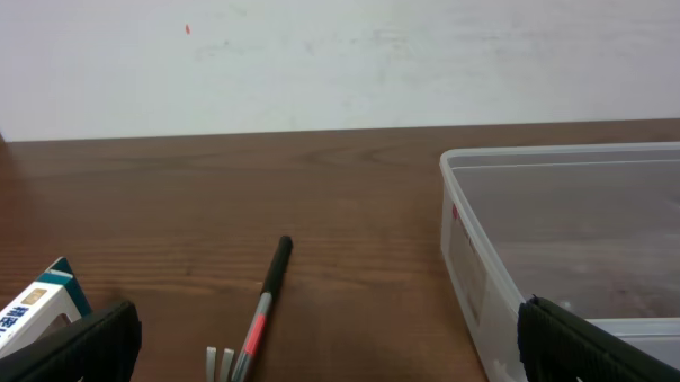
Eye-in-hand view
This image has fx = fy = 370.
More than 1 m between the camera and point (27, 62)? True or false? false
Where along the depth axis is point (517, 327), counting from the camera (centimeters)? 8.7 cm
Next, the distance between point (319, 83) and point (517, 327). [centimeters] 51.8 cm
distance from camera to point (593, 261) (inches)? 13.6 in
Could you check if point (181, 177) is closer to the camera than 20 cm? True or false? false
